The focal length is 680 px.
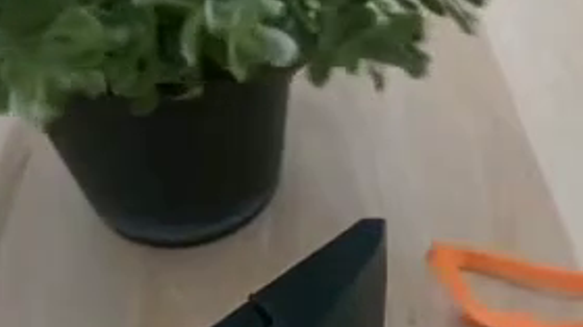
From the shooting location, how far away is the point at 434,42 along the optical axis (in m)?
0.304

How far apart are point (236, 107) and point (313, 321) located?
121 millimetres

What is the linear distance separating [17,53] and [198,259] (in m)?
0.133

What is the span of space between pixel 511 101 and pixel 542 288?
94 millimetres

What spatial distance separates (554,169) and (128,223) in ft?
0.497

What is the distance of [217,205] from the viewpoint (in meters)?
0.218

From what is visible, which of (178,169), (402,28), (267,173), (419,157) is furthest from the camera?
(419,157)

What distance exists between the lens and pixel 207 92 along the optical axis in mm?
176

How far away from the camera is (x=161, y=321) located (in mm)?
212

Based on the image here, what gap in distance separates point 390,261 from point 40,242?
4.43 inches

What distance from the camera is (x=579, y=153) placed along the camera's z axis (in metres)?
0.250

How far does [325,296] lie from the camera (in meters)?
0.077

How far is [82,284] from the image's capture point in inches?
8.80

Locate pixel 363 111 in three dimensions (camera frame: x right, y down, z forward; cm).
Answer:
(3.0, -2.1, 27.4)

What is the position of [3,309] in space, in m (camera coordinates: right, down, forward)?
(-0.082, 0.042, 0.220)

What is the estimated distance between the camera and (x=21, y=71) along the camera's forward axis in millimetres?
103

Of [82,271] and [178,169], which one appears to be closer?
[178,169]

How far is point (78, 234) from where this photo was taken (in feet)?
0.779

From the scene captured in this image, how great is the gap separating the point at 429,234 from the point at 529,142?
0.064m

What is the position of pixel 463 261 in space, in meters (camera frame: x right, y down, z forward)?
(0.057, 0.032, 0.218)

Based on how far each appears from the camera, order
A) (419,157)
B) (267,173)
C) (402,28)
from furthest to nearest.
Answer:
(419,157)
(267,173)
(402,28)

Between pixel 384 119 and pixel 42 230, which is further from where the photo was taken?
pixel 384 119

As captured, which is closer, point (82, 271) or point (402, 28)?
point (402, 28)
